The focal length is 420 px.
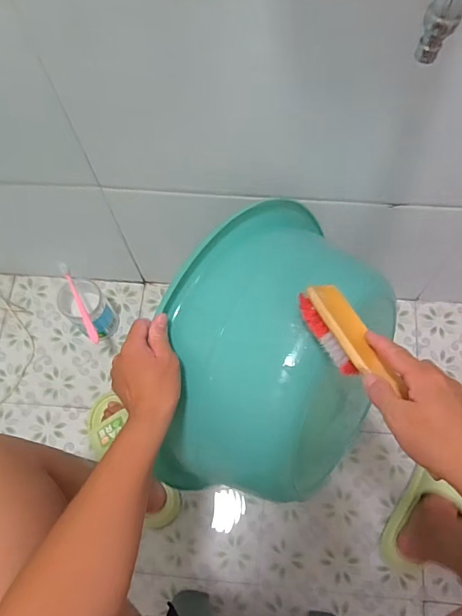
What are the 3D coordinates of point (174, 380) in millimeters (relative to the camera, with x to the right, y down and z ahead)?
(-57, 78, 430)

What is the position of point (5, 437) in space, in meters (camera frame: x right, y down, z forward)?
(-0.224, 0.131, 0.406)

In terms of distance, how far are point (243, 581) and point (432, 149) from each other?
2.486 feet

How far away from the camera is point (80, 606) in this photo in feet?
0.898

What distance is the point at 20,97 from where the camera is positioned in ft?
3.323

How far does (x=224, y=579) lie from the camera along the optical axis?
2.321 ft

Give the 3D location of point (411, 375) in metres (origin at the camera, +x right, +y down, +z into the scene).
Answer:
(0.145, 0.055, 0.327)

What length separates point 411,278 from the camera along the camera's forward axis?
881mm

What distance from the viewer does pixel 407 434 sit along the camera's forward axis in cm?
29.8

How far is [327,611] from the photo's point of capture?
673 millimetres

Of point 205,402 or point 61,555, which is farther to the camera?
point 205,402

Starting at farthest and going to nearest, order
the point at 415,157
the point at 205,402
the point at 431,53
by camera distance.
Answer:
the point at 415,157 > the point at 205,402 > the point at 431,53

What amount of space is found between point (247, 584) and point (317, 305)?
1.914ft

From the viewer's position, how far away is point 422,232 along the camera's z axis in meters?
0.789

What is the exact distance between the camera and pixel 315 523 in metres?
0.729

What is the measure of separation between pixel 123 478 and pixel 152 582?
1.685 ft

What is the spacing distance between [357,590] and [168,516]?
37.6 centimetres

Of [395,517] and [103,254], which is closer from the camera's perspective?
[395,517]

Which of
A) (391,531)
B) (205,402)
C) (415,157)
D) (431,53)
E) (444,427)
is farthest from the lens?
(391,531)

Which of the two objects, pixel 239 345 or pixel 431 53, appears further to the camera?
pixel 239 345

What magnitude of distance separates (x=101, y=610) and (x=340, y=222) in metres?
0.691

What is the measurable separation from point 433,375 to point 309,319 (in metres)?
0.132

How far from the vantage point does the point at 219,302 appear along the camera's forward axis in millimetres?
474
